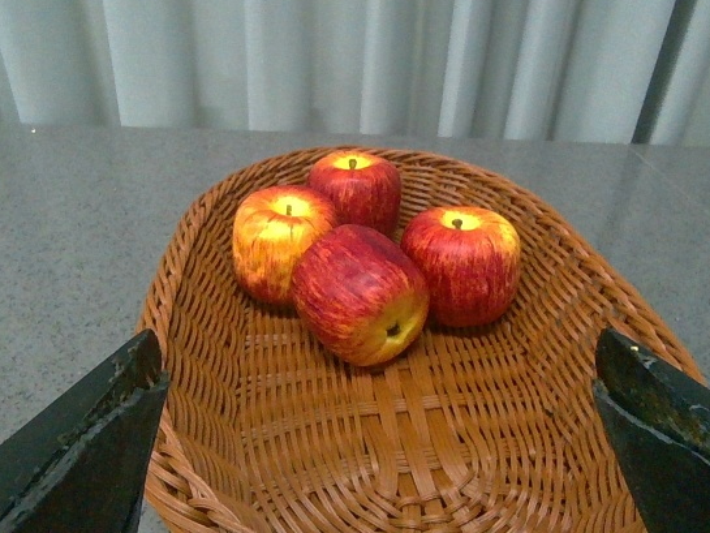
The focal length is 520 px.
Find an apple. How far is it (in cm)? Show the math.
Location: (362, 252)
Edges: (314, 244), (407, 347)
Size in the image = √((407 - 314)² + (347 - 244)²) = 139 px
Actual size ≈ 7.3 cm
Depth = focal length · actual size / size in the image = 520 · 7.3 / 139 = 27.3 cm
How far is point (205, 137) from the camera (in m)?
0.632
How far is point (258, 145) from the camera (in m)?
0.611
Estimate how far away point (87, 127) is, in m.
0.658
